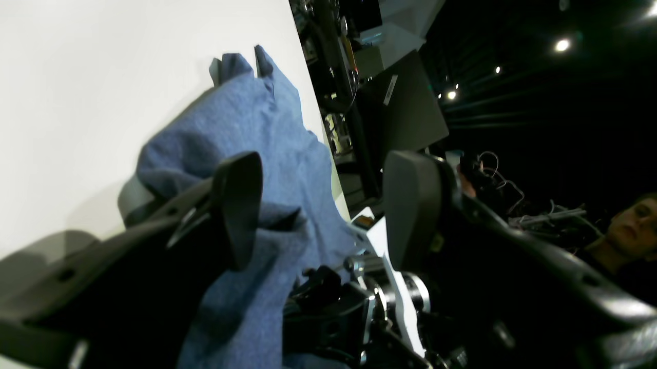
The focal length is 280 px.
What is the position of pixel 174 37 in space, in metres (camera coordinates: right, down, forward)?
(-0.134, -0.126, 0.232)

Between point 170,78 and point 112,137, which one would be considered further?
point 170,78

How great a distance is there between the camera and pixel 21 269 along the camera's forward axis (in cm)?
10.4

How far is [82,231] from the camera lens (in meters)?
0.13

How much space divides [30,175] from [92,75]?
70mm

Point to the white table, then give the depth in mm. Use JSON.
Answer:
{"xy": [103, 76], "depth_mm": 160}

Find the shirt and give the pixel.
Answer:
(268, 154)

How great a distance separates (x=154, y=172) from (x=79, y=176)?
39 millimetres

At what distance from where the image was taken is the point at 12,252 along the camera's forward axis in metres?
0.10

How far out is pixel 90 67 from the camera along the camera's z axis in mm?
154

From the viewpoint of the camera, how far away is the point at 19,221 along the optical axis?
4.23 inches

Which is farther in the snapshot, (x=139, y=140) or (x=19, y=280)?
(x=139, y=140)

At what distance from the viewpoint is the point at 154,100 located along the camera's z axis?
193mm

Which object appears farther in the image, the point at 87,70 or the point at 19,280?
the point at 87,70

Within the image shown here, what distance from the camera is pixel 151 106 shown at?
0.19 m

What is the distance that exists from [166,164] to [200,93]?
9.5 centimetres

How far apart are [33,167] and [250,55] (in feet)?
1.02

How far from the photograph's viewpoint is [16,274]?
0.10 meters

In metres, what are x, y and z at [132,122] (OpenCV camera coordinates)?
(-0.125, -0.040, 0.171)
